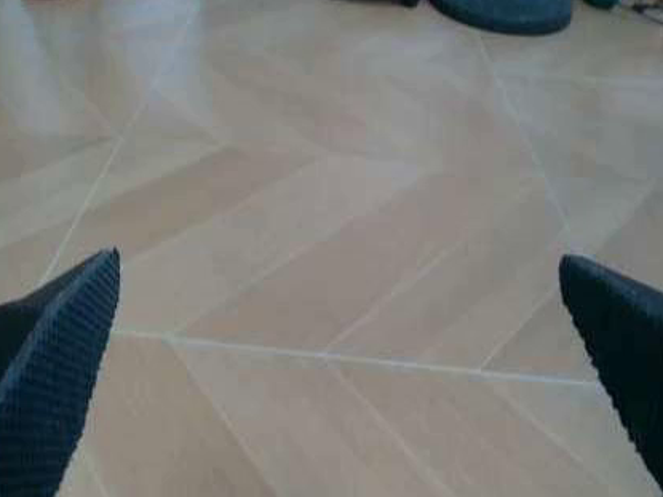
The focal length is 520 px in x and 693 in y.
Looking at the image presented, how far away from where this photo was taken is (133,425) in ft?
1.92

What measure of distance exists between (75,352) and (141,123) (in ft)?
3.33

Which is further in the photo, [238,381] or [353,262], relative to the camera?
[353,262]

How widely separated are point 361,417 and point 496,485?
156mm

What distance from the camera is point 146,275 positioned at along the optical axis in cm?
74.3

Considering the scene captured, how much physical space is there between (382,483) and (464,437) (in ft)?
0.38

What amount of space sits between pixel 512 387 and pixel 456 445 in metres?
0.11

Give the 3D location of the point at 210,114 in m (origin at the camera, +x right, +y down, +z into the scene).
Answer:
(-0.255, -0.211, 1.074)

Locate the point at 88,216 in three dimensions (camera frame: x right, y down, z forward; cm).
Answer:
(-39.8, -3.9, 82.0)

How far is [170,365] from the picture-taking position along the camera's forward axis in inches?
25.34

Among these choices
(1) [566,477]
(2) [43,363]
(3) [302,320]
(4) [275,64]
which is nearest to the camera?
(2) [43,363]

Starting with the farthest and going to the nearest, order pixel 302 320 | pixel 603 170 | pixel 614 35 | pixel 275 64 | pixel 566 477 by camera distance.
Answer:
pixel 614 35 → pixel 275 64 → pixel 603 170 → pixel 302 320 → pixel 566 477

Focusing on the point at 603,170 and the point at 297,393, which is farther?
the point at 603,170

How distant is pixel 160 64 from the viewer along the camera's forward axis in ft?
3.98

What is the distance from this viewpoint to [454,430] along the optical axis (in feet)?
2.06

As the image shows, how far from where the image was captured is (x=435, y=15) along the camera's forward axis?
5.157 feet

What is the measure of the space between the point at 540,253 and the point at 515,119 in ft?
1.23

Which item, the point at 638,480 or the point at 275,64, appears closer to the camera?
the point at 638,480

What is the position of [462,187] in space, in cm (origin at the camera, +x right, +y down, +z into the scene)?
(23.6, -8.2, 96.9)

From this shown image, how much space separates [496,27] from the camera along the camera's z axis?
149.8cm

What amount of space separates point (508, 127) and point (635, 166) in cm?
24.1

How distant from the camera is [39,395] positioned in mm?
78

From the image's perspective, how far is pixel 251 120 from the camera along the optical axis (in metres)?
1.07
